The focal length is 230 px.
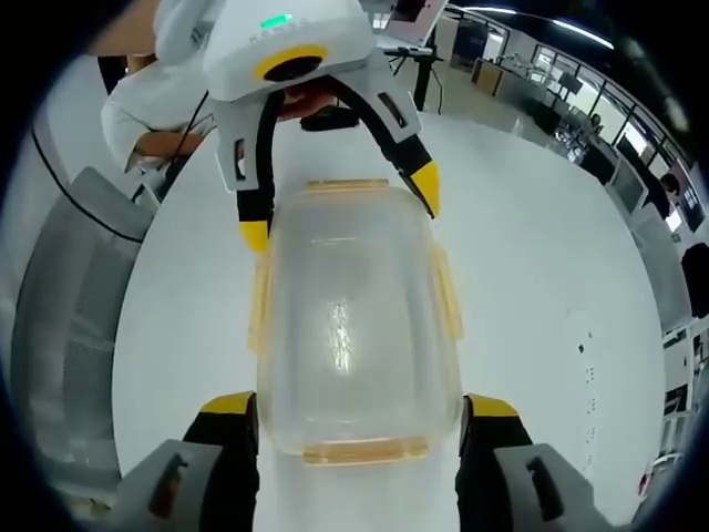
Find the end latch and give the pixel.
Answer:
(363,451)

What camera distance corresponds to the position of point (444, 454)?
143 millimetres

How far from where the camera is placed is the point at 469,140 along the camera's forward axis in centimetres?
34.3

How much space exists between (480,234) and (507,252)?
4.0 centimetres

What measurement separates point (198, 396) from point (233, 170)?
0.615ft

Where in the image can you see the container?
[352, 333]

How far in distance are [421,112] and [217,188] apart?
0.422 m

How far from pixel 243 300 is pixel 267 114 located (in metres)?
0.158

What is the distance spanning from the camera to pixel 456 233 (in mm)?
238

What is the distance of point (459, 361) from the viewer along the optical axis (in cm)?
17.7

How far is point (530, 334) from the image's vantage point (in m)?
0.188

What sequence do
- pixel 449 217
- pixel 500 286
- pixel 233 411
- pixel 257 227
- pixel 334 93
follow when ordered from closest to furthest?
pixel 233 411 → pixel 334 93 → pixel 257 227 → pixel 500 286 → pixel 449 217

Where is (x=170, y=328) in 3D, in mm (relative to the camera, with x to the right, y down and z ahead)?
(-192, 46, 181)

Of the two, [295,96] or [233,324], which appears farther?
[233,324]

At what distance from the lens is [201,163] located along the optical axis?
30.0 cm

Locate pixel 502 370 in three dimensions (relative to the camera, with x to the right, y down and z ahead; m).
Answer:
(0.134, 0.080, 0.174)

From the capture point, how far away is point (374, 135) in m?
0.126

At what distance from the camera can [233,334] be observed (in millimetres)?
184
